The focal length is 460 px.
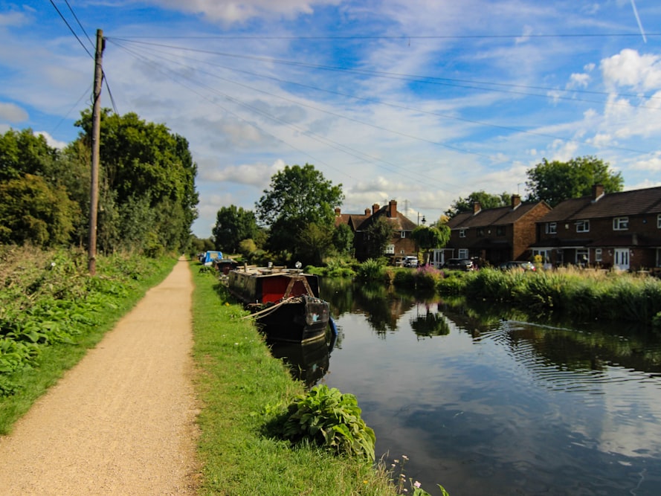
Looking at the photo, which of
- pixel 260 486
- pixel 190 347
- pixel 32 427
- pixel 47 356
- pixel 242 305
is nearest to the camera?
pixel 260 486

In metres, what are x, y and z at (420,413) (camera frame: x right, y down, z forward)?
(1.69, 3.10, 8.54)

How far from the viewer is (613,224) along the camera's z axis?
3879 centimetres

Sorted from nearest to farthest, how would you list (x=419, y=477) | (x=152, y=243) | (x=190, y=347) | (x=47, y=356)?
(x=419, y=477) < (x=47, y=356) < (x=190, y=347) < (x=152, y=243)

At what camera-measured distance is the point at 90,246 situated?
15.5 m

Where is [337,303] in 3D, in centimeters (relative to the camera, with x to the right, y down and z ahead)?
(41, 327, 2683)

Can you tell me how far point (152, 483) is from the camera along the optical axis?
4.04 m

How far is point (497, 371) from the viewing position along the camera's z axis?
11.5m

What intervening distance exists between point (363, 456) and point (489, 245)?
4830 cm

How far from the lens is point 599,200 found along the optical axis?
4326cm

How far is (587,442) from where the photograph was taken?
721 centimetres

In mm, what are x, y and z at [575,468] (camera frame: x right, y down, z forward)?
(3463, 3125, 6389)

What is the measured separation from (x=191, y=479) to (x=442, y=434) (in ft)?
15.4

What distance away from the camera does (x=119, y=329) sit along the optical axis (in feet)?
36.7

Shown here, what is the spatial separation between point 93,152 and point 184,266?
123ft

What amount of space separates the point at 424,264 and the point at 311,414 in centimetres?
4700

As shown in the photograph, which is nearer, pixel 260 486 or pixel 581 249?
pixel 260 486

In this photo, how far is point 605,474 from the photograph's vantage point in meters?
6.21

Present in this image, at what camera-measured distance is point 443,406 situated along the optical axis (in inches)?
352

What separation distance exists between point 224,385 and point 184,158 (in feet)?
211

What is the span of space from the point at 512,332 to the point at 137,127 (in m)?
29.5

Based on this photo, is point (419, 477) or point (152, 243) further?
point (152, 243)

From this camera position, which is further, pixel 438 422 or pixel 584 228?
pixel 584 228
